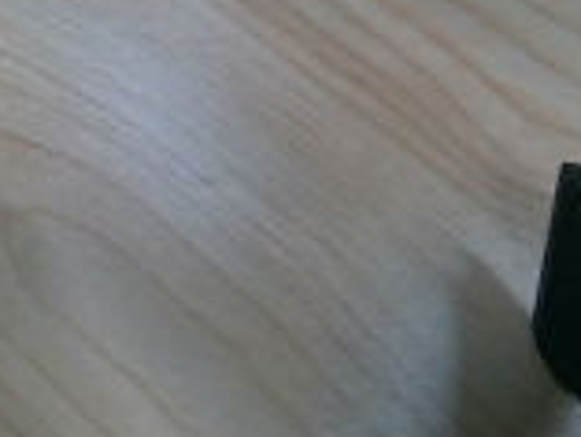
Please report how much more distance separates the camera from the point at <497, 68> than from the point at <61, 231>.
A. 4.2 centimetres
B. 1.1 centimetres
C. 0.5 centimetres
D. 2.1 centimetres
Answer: D. 2.1 centimetres
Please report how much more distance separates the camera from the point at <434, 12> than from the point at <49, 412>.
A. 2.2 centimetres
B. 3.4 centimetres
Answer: B. 3.4 centimetres
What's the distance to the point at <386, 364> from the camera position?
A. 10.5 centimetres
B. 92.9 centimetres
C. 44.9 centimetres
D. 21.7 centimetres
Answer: A. 10.5 centimetres
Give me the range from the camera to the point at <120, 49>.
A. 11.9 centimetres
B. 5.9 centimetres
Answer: A. 11.9 centimetres
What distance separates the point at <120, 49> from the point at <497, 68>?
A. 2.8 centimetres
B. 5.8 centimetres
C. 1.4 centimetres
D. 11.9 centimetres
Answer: B. 5.8 centimetres
